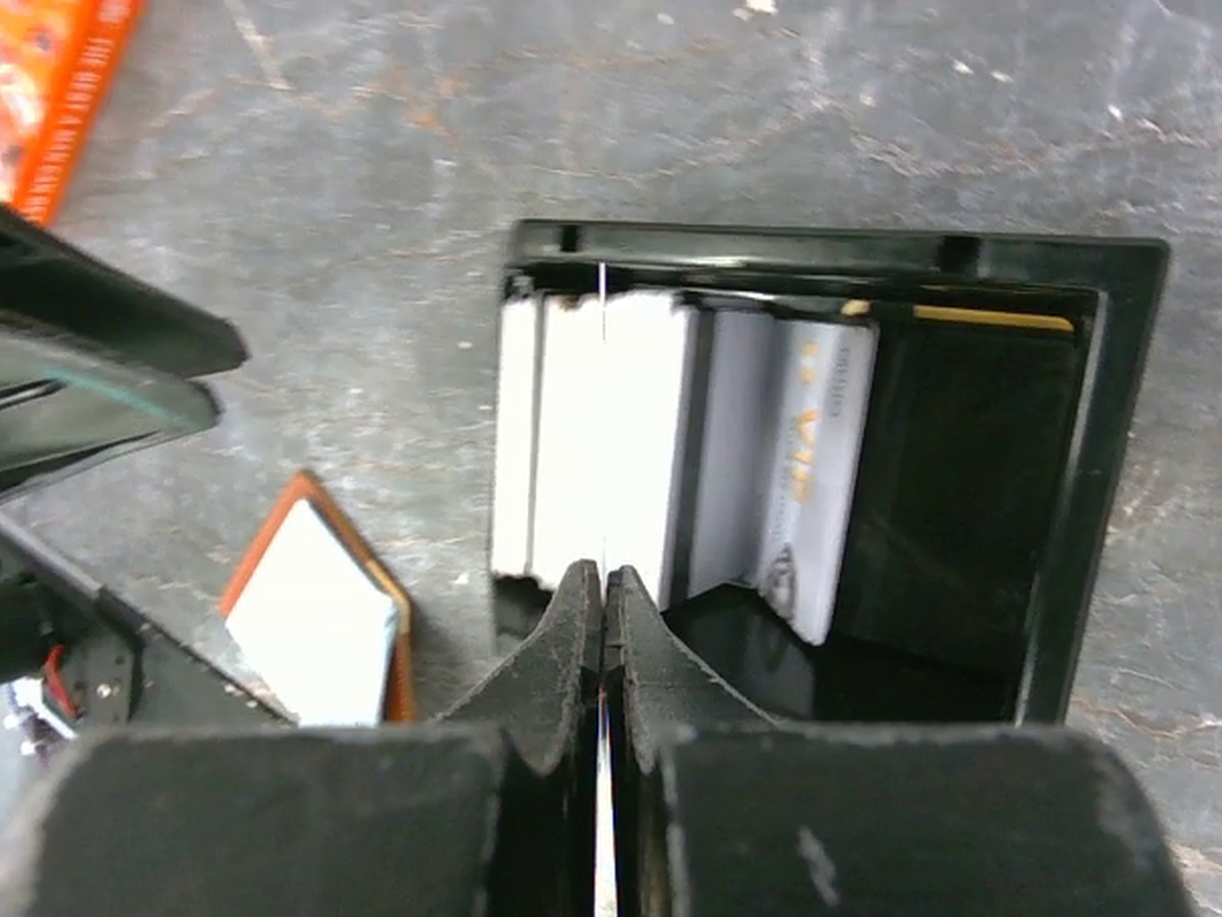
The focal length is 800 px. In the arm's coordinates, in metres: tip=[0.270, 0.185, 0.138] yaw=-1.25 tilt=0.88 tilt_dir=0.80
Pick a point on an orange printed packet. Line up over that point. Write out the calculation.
Orange printed packet: pixel (43, 55)
Spot straight below the gripper: (769, 508)
Gap right in the picture ≈ -0.360 m
Gap up in the picture ≈ 0.195 m
Picture right, in the arm's axes = (cos(yaw), sin(yaw)) = (cos(-1.25), sin(-1.25)) = (0.315, -0.949)
Picture up, in the arm's axes = (-sin(yaw), cos(yaw)) = (0.949, 0.315)
Move = gap right × picture right + gap up × picture up = -0.360 × (0.315, -0.949) + 0.195 × (0.949, 0.315) = (0.072, 0.403) m
Target = tip + move = (0.270, 0.185) + (0.072, 0.403) = (0.342, 0.588) m
Distance to move = √(0.072² + 0.403²) = 0.409 m
Already lined up (within 0.02 m)? 0.409 ≥ 0.02, so no
